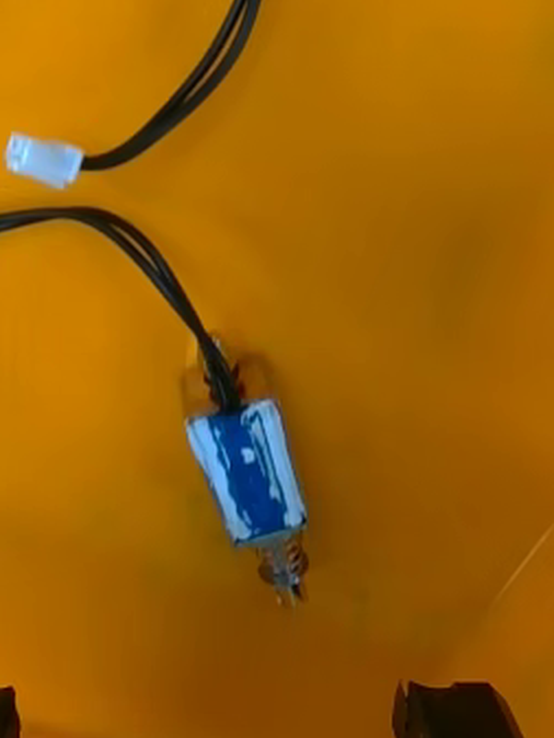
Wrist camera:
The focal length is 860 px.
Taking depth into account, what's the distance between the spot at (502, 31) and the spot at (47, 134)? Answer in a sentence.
The actual distance between the spot at (502, 31) and the spot at (47, 134) is close to 7.1 centimeters.
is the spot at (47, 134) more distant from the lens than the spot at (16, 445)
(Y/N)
N
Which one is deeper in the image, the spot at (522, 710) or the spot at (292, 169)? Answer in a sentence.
As for the spot at (292, 169) and the spot at (522, 710), the farther away is the spot at (522, 710).
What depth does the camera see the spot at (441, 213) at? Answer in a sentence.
The estimated depth of the spot at (441, 213) from the camera is 14.2 centimeters.
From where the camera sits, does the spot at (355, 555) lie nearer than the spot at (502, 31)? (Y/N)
N
